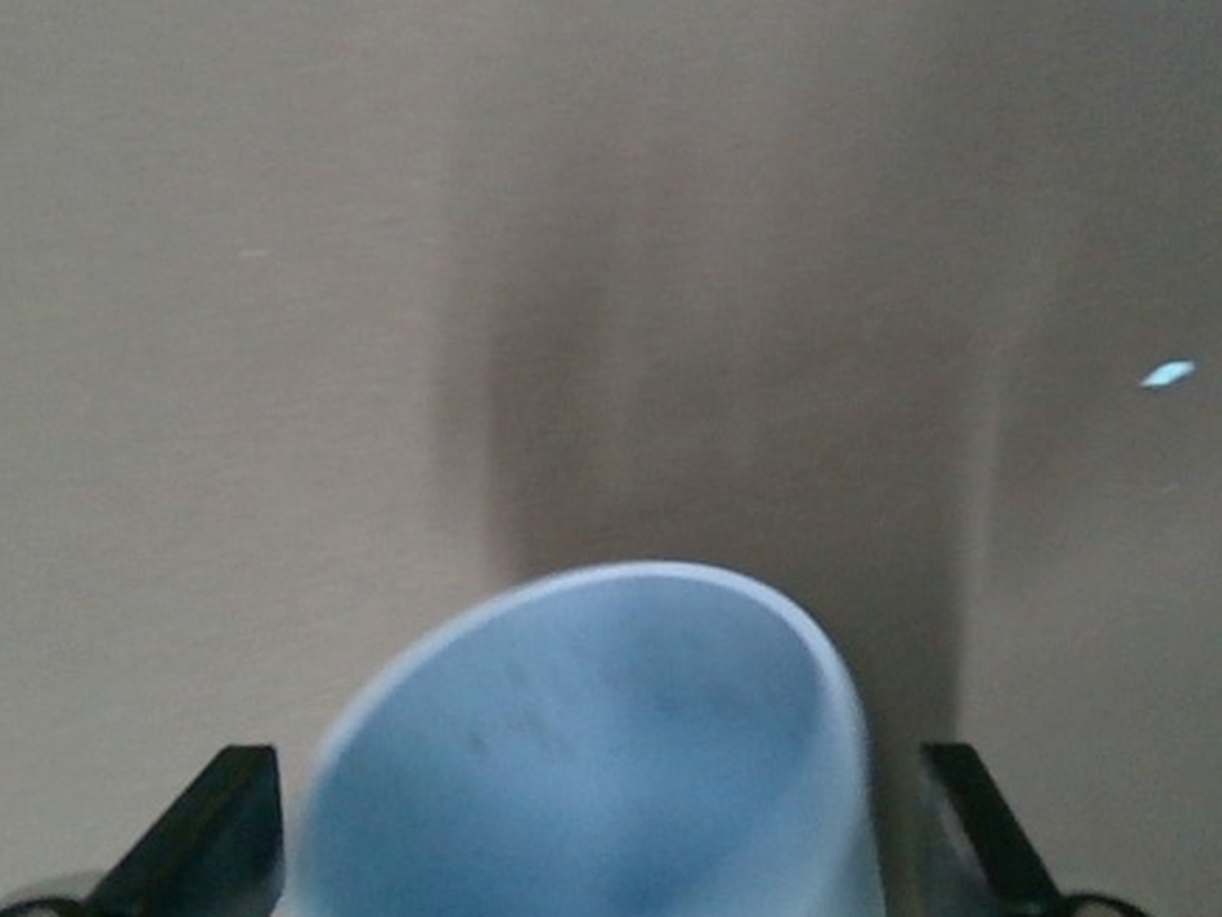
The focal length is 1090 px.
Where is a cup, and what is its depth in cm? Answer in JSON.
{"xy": [581, 842], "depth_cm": 17.8}
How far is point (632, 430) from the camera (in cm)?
20.3
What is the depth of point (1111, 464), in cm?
20.0
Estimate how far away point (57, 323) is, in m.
0.21
